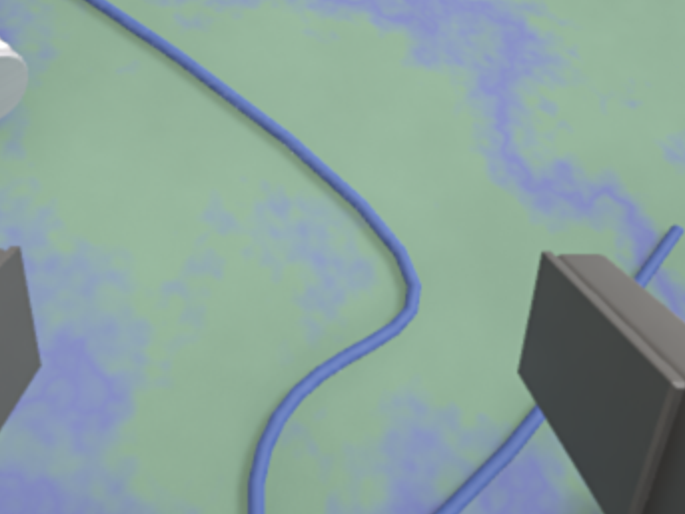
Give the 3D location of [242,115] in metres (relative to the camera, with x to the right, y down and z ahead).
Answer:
(-0.035, -0.049, 0.203)

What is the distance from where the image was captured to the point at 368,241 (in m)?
0.20

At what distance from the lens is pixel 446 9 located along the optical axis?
0.26 meters

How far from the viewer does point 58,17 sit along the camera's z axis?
0.651ft

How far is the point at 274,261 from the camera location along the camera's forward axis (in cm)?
18.3

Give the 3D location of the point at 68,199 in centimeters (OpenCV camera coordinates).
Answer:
(-8.3, -1.8, 17.1)

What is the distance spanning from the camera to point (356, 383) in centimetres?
17.4

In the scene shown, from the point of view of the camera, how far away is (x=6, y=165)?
0.17 metres

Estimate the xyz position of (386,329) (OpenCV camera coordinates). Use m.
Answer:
(0.012, 0.021, 0.179)

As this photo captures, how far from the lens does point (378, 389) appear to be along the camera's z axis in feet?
0.57

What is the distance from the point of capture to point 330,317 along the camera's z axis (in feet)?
0.59

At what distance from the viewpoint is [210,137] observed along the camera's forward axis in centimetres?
19.5
